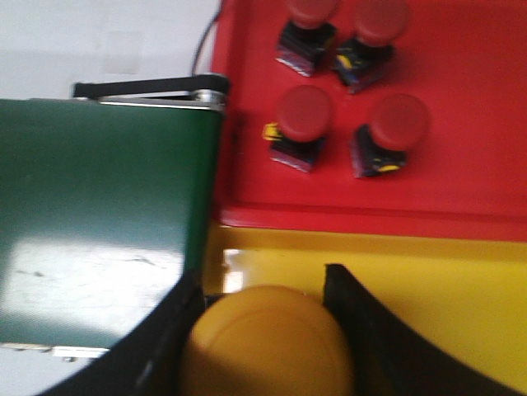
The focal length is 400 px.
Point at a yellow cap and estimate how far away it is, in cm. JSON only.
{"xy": [268, 341], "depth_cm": 8.7}
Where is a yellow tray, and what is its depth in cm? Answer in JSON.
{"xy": [458, 290], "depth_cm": 30.2}
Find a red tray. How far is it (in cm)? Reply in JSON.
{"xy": [462, 54], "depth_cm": 34.7}
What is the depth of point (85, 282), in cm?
24.1
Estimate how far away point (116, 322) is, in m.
0.24
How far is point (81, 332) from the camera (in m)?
0.23
